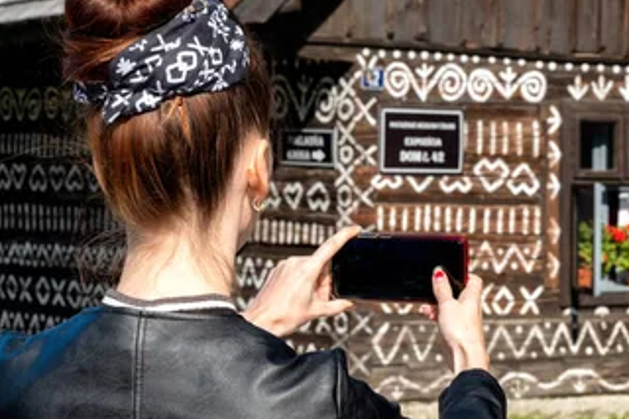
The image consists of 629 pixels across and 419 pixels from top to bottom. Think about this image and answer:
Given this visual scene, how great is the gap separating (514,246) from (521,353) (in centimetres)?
78

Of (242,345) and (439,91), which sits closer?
(242,345)

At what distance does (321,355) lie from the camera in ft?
7.61

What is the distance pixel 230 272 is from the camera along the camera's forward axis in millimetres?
2428

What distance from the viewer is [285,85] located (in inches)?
530

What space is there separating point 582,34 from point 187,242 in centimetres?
1236

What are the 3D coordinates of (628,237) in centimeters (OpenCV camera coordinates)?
(233, 20, 1437)

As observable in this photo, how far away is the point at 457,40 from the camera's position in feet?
45.3

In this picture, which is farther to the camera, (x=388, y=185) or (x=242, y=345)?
(x=388, y=185)

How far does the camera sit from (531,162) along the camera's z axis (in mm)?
14142

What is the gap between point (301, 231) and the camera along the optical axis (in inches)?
530

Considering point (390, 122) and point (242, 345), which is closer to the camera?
point (242, 345)

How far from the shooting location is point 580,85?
14.4 metres

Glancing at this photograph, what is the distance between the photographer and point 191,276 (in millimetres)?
2366

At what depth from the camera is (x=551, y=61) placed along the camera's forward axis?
14.3 metres

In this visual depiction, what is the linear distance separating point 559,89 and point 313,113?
2.03 m

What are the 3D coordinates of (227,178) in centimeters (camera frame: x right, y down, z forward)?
(-11, -4, 237)

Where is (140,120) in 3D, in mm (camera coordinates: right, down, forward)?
(-206, -105, 2309)

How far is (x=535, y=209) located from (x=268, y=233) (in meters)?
2.01

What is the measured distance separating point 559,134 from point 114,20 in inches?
476

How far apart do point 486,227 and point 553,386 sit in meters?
1.35
